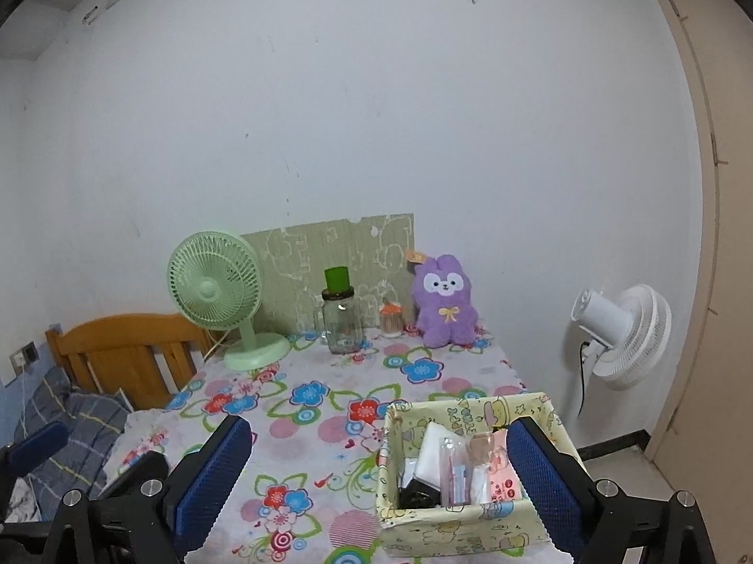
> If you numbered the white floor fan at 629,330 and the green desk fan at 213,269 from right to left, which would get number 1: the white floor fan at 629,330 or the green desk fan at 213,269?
the white floor fan
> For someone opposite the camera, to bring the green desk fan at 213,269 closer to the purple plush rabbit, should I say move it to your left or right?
left
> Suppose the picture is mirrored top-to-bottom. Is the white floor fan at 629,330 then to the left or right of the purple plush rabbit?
right
